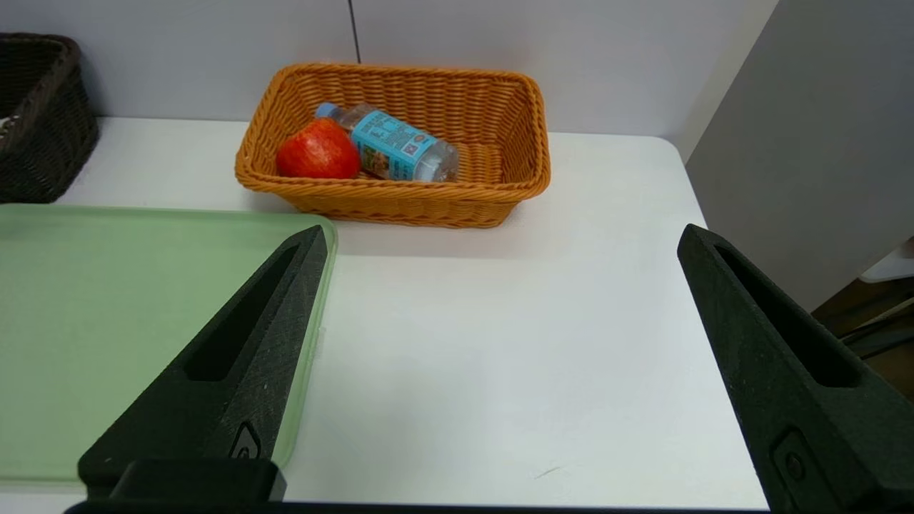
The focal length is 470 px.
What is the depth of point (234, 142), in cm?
57.2
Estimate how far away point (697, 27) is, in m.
0.489
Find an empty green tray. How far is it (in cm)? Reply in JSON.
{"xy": [86, 322], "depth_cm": 41.9}
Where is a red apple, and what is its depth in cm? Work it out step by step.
Position in the image: (317, 150)
Edges: (279, 148), (356, 148)
Apparent span = 356 - 279 = 77 px
Actual span ~ 7.2 cm
Distance from the camera = focal length * actual span / apparent span = 470 * 7.2 / 77 = 43.9 cm
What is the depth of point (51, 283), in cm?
44.1
